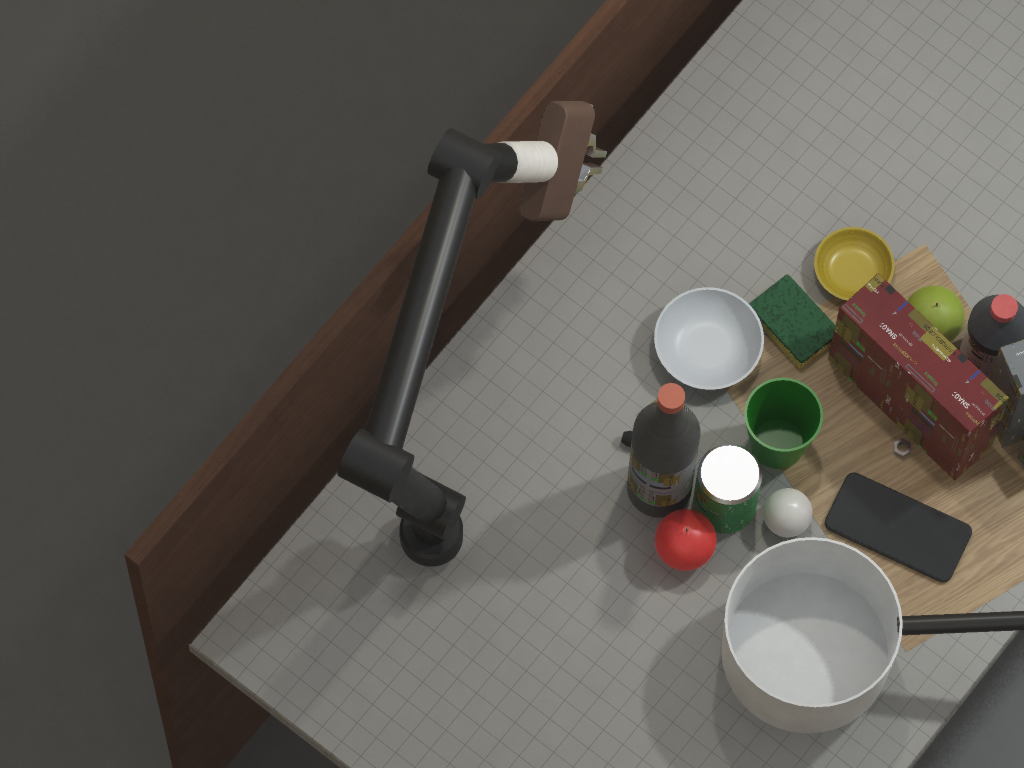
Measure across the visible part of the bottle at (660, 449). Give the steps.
Actual span ≈ 7.4 cm
Edges: (631, 445), (696, 455)
Apparent span = sqrt((696 - 631)^2 + (455 - 445)^2) = 66 px
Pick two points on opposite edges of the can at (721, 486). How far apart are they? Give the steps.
Actual span ≈ 7.2 cm
Edges: (696, 482), (758, 494)
Apparent span = sqrt((758 - 696)^2 + (494 - 482)^2) = 63 px
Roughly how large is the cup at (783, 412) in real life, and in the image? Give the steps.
Actual span ≈ 9.9 cm
Edges: (754, 454), (804, 384)
Apparent span = sqrt((804 - 754)^2 + (454 - 384)^2) = 86 px
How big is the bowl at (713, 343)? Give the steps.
Actual span ≈ 12.6 cm
Edges: (671, 301), (746, 376)
Apparent span = sqrt((746 - 671)^2 + (376 - 301)^2) = 106 px
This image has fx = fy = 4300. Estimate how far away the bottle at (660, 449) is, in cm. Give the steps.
Distance = focal length * actual span / apparent span = 4300 * 7.4 / 66 = 482.1 cm
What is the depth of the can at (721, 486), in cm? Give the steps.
Distance = focal length * actual span / apparent span = 4300 * 7.2 / 63 = 491.4 cm
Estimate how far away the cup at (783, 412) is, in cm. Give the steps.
Distance = focal length * actual span / apparent span = 4300 * 9.9 / 86 = 495.0 cm
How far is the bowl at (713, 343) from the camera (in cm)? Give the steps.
Distance = focal length * actual span / apparent span = 4300 * 12.6 / 106 = 511.1 cm
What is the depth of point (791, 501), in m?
4.94
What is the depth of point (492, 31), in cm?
608.7
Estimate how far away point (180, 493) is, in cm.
475.8
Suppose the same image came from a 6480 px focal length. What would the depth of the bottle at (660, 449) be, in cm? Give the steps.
Distance = focal length * actual span / apparent span = 6480 * 7.4 / 66 = 726.5 cm
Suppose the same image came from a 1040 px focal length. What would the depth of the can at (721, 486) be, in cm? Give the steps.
Distance = focal length * actual span / apparent span = 1040 * 7.2 / 63 = 118.9 cm
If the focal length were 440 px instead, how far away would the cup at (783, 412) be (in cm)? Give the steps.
Distance = focal length * actual span / apparent span = 440 * 9.9 / 86 = 50.7 cm
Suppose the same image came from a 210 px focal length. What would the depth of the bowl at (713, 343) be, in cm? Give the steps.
Distance = focal length * actual span / apparent span = 210 * 12.6 / 106 = 25.0 cm
